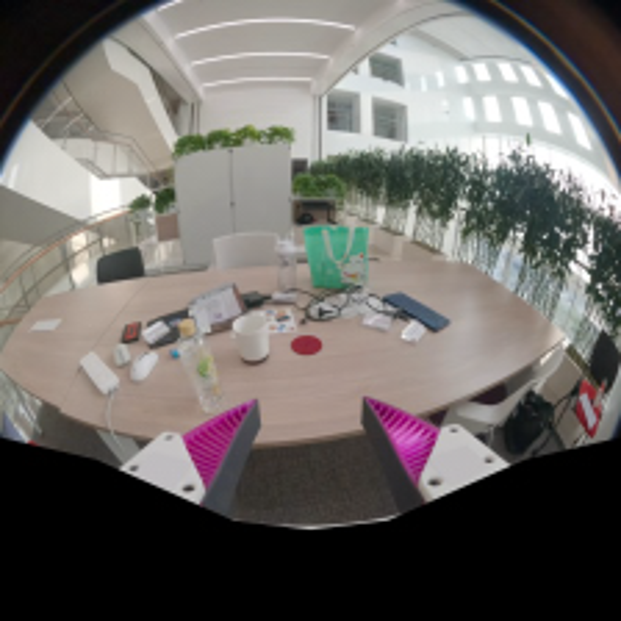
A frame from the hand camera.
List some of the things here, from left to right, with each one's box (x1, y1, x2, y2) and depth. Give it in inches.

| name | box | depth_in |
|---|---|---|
| white computer mouse | [130, 352, 158, 383] | 20.6 |
| clear plastic bottle | [177, 333, 222, 413] | 15.3 |
| clipboard | [189, 283, 247, 333] | 32.9 |
| white chair | [213, 233, 280, 269] | 51.3 |
| white mug | [230, 313, 269, 363] | 25.2 |
| clear plastic bottle | [277, 233, 297, 294] | 35.2 |
| red round coaster | [291, 335, 322, 355] | 27.2 |
| green tote bag | [305, 227, 369, 288] | 37.6 |
| dark blue keyboard | [383, 294, 449, 333] | 33.4 |
| white chair | [444, 347, 563, 444] | 18.8 |

